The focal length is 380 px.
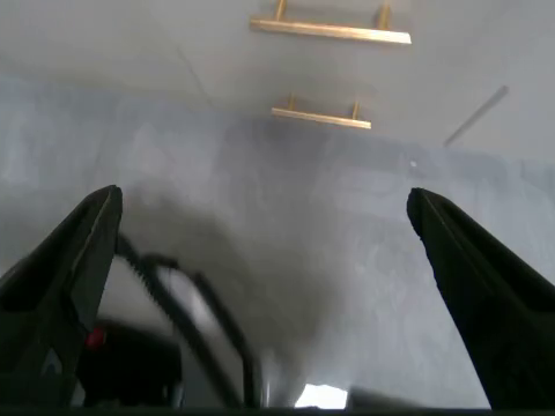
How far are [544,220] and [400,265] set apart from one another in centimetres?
25.4

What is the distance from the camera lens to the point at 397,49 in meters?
0.353

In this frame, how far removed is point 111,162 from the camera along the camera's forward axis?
0.817 meters

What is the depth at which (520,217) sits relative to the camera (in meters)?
0.710

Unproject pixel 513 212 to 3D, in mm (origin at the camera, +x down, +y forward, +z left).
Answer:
(7, 712, -415)

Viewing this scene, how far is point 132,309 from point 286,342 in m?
0.322

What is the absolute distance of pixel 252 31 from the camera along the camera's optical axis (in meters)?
0.372

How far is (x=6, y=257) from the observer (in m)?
0.816

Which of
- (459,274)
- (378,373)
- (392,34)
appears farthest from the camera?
(378,373)

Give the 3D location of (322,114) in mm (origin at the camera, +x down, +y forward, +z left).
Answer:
(-125, 518, -58)

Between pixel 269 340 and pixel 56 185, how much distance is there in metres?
0.591

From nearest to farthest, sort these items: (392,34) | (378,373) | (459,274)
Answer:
(459,274), (392,34), (378,373)

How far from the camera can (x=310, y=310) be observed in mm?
725

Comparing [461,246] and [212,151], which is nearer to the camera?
[461,246]

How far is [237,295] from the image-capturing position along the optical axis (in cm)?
74.4

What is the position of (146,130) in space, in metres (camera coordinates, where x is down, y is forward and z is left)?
(-0.173, 0.815, 0.292)

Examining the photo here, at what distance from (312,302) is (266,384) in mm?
178

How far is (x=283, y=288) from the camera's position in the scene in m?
0.735

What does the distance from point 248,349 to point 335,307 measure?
185 mm

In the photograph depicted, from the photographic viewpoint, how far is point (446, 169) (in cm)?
73.7

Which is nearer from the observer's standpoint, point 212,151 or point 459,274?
point 459,274

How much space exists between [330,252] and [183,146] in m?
0.378
